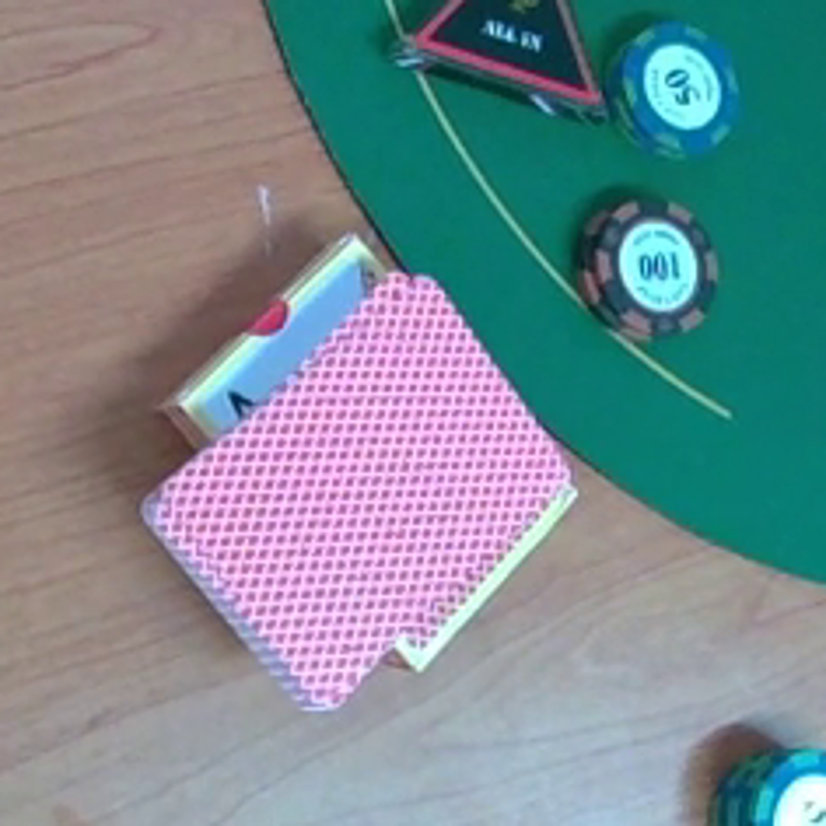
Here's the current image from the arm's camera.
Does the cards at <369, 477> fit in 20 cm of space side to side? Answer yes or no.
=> Yes
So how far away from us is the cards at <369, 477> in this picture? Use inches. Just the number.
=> 13.0
